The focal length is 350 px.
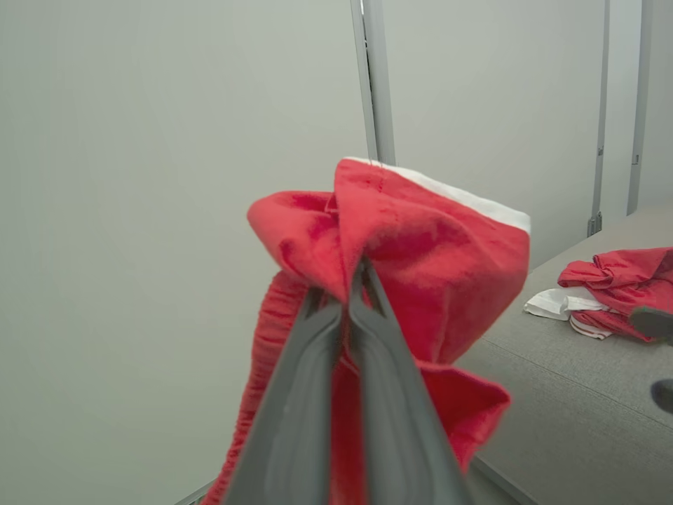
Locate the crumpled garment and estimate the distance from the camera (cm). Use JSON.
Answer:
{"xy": [641, 283], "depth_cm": 44.5}

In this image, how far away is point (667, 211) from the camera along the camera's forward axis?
846mm

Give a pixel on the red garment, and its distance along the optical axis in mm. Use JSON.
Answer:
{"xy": [423, 253], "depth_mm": 114}

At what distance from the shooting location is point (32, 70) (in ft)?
1.404

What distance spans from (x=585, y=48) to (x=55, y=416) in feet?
5.473

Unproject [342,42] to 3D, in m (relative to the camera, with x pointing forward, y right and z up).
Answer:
(0.646, 0.012, 0.409)

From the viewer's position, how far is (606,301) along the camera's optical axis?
0.440 metres

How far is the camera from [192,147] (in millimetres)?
547

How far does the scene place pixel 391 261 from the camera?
0.360ft

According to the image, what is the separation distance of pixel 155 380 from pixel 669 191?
1568mm

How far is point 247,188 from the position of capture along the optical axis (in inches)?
23.97

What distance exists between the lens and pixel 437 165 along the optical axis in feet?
2.780

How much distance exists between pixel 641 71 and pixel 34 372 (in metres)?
1.719

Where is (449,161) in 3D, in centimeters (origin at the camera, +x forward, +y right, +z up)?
(86.4, 29.4, 23.6)

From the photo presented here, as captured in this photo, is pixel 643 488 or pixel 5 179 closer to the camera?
pixel 643 488

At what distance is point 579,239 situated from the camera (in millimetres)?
1343

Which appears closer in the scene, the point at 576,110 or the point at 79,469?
the point at 79,469

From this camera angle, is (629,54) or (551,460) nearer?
(551,460)

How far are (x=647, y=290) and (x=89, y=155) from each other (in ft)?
2.599
